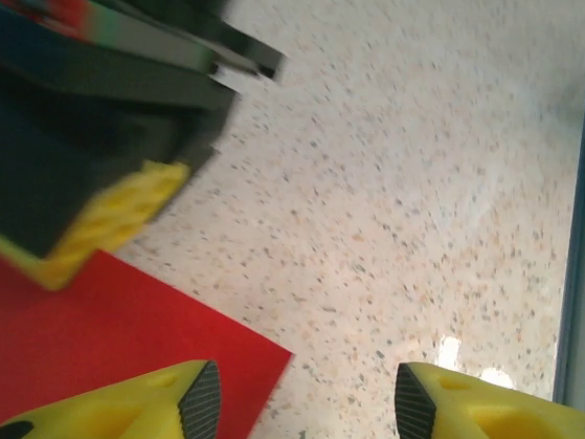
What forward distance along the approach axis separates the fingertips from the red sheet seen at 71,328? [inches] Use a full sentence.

The gripper's remaining advance to be level with the red sheet seen at 71,328 is 1.5 inches.

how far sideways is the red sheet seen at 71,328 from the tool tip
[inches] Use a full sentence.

With respect to the gripper tips, the lateral displacement of the red sheet seen at 71,328 is 3.1 inches left.

